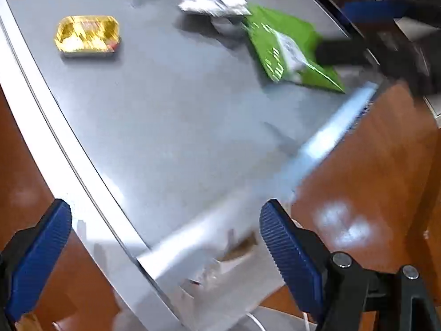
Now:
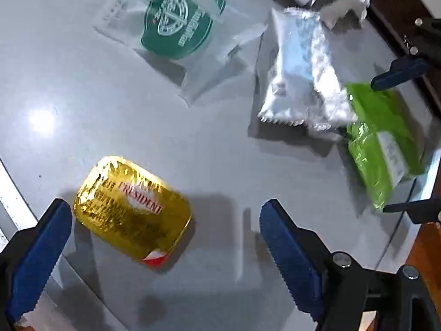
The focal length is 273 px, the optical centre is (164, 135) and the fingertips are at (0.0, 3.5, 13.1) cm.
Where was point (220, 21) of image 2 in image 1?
out of view
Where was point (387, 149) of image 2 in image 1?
[284, 43]
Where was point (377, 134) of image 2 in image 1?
[276, 33]
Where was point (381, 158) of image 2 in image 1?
[277, 46]
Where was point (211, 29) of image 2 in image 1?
out of view
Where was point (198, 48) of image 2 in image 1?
out of view
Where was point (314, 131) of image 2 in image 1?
[214, 18]
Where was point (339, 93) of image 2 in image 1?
[239, 3]
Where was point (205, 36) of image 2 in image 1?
out of view
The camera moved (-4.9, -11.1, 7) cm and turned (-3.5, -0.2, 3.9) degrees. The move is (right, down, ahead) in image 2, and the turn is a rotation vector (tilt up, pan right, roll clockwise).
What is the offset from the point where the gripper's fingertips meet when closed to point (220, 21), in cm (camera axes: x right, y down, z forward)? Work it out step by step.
Same point in image 1: out of view, so can't triangulate
Estimated depth ≈ 12.8 cm
Right of the camera ≈ 2.8 cm
Down from the camera ≈ -5.7 cm
From the fingertips = (right, down, depth) − fingertips = (2.8, -5.7, 12.8) − (0.0, 3.5, 13.1) = (2.8, -9.2, -0.3) cm
Between the fingers? no
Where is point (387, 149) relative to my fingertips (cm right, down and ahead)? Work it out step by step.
Same point in image 1: (284, 43)
Lens distortion: too large to triangulate
Estimated depth ≈ 13.2 cm
Right of the camera ≈ 14.3 cm
Down from the camera ≈ 0.9 cm
From the fingertips = (right, down, depth) − fingertips = (14.3, 0.9, 13.2) − (0.0, 3.5, 13.1) = (14.3, -2.6, 0.1) cm
Between the fingers? no
